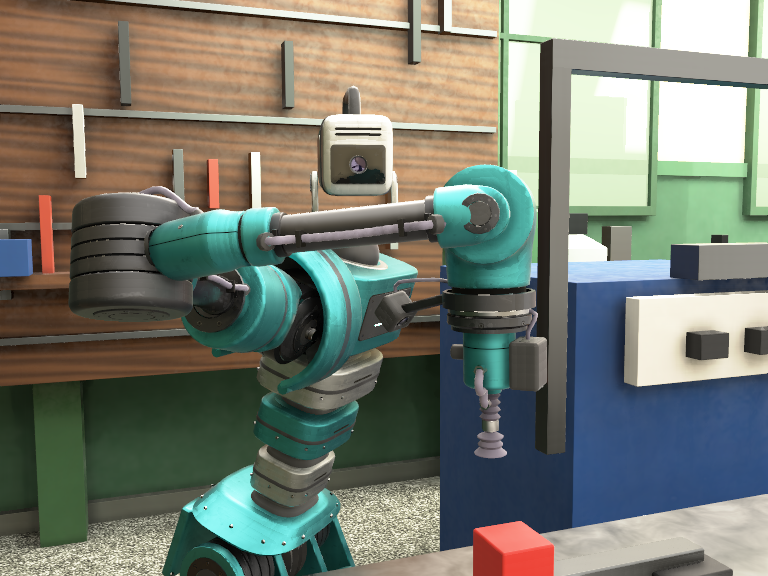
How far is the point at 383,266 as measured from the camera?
1.022 meters

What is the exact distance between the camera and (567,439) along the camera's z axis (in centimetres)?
145.4

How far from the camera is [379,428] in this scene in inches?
140.47

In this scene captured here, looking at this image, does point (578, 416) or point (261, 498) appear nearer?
point (261, 498)

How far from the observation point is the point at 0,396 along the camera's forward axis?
2.974 meters

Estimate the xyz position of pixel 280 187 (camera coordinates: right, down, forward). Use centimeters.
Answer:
(-40.6, -39.5, 286.1)

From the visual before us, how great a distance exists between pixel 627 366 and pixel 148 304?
43.77 inches

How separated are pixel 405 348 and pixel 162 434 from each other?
3.743 ft

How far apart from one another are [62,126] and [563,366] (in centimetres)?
206.0

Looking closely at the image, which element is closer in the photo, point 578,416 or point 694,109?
point 578,416

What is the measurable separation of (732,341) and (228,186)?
191.6cm

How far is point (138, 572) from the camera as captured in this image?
2664 millimetres

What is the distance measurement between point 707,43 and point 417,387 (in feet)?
8.265

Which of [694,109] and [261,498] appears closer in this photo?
[261,498]

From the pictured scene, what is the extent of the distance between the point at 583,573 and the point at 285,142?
8.262ft

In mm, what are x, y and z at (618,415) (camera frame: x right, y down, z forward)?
(472, 257, 1467)

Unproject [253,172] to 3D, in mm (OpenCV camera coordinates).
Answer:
(-491, -434, 2740)

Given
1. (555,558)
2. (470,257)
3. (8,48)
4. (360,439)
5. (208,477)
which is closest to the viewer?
(470,257)

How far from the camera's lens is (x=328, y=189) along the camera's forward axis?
94.0cm

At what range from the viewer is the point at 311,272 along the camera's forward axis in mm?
819

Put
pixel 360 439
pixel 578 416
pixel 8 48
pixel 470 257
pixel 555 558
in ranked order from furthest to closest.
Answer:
1. pixel 360 439
2. pixel 8 48
3. pixel 578 416
4. pixel 555 558
5. pixel 470 257

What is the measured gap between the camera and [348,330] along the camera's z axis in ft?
2.765

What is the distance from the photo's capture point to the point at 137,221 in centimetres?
54.0
